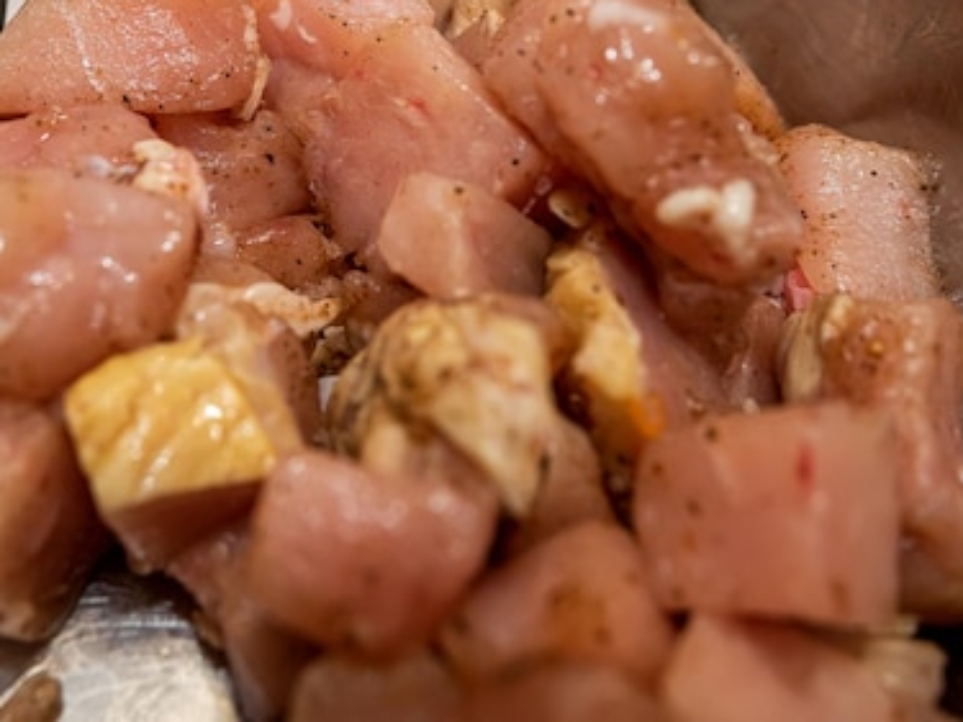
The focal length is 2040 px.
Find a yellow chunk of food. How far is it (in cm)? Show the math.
Position in the image: (173, 425)
Endpoints: (70, 430), (291, 420)
Span in the image = √((291 − 70)² + (430 − 420)²) = 221 px
Actual span ≈ 3.1 cm
Distance from the camera = focal length × actual span ÷ span in the image = 2040 × 3.1 ÷ 221 = 28.6 cm
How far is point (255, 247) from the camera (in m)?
0.34
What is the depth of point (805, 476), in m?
0.27
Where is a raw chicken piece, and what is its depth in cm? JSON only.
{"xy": [643, 106], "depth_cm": 30.0}
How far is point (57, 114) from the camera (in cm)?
33.8
